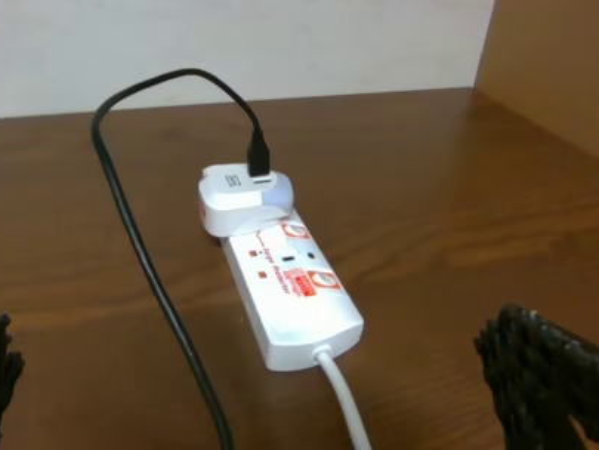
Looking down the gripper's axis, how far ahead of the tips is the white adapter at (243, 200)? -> 0.240 metres.
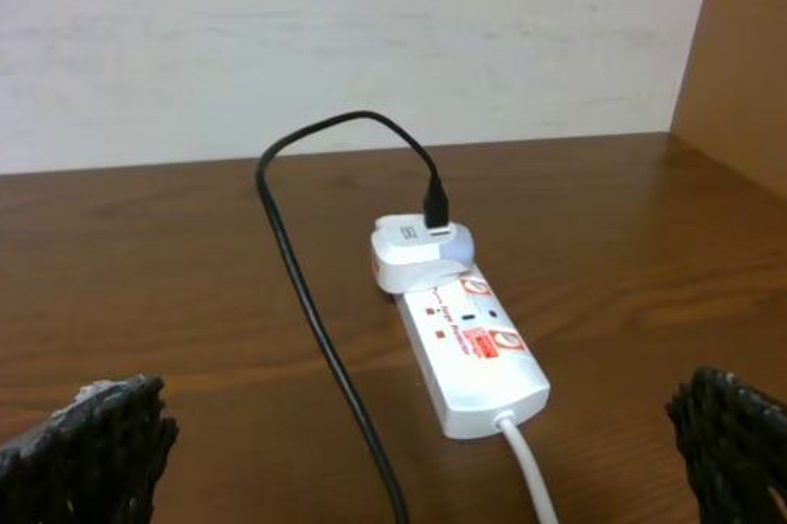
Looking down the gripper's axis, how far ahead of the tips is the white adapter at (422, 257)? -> 0.240 metres.
